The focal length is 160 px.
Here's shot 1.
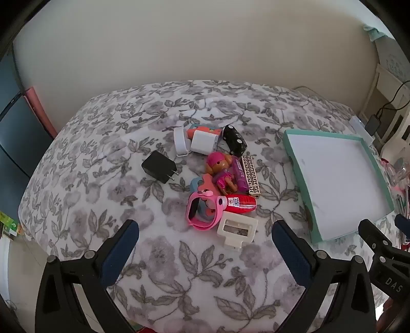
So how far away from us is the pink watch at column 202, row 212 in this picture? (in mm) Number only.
227

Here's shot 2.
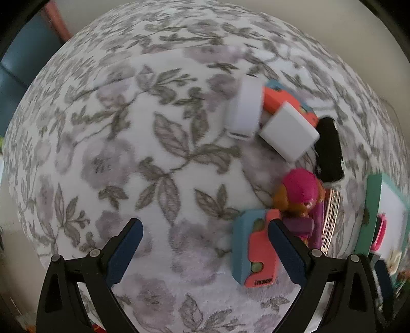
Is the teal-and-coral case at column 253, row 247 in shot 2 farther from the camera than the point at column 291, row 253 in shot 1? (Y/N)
Y

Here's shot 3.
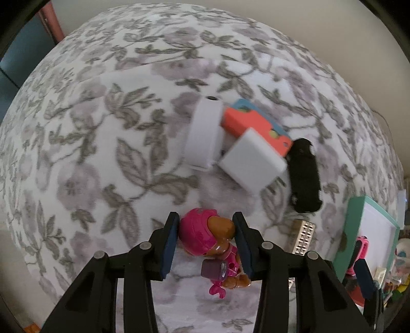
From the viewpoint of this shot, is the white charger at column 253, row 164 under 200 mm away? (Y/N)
Y

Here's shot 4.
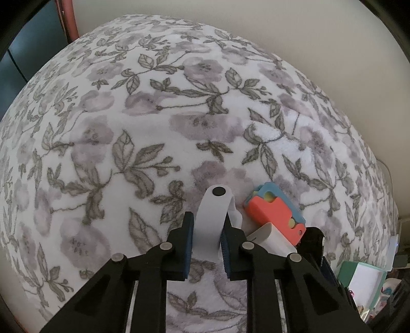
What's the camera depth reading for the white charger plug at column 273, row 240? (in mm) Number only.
107

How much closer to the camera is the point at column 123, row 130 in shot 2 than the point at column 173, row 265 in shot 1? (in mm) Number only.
52

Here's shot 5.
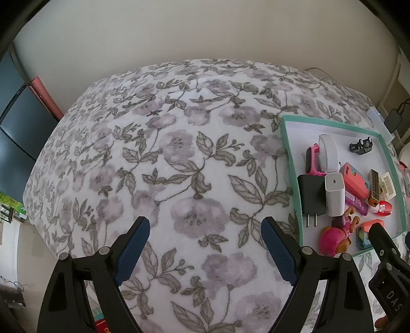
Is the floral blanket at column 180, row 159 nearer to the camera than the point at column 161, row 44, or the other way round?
floral blanket at column 180, row 159

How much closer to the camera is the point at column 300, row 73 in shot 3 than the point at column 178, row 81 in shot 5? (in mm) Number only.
191

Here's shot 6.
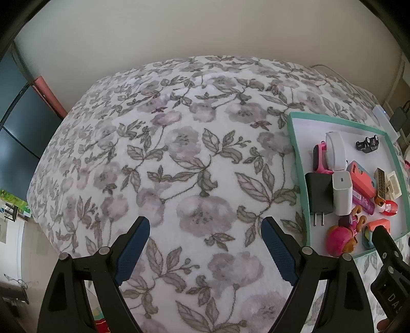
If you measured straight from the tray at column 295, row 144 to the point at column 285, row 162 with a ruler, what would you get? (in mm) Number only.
33

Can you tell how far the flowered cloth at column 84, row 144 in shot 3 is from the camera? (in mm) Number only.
142

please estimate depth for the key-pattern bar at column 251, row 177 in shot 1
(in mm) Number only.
256

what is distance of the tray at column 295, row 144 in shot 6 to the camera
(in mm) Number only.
201

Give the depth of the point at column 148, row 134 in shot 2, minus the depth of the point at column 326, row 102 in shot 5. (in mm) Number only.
-122

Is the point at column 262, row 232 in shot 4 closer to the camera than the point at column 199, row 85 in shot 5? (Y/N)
Y

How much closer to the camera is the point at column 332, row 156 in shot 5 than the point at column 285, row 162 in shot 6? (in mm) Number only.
59

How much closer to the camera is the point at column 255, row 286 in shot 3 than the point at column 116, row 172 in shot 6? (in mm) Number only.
135

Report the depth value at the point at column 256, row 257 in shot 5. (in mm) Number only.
171

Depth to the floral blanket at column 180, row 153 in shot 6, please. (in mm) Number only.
254

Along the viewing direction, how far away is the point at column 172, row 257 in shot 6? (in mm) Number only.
185

